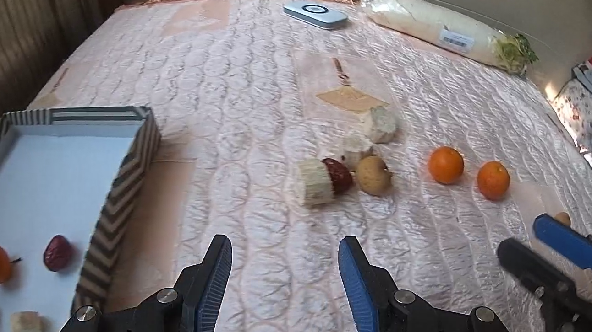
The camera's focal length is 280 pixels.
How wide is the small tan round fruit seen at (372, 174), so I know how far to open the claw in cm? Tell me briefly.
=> Somewhere near 2.6 centimeters.
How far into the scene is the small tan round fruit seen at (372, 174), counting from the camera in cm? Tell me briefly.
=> I'd estimate 19.2 centimeters.
